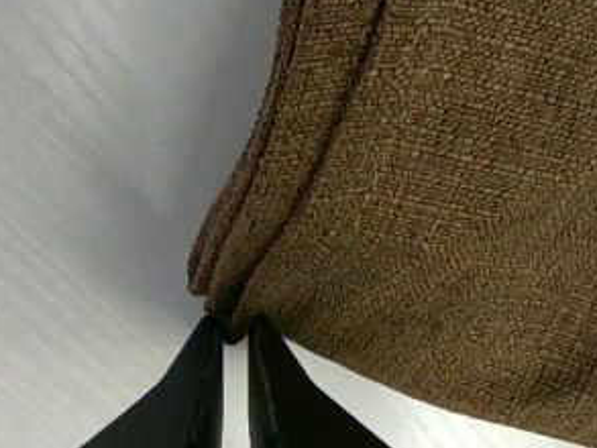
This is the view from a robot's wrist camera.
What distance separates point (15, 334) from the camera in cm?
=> 15.5 cm
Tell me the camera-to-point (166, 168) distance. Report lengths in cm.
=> 13.8 cm
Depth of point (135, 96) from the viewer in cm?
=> 13.1 cm
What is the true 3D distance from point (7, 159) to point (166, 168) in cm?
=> 2.7 cm
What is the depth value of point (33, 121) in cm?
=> 13.2 cm
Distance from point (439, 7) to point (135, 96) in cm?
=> 4.9 cm
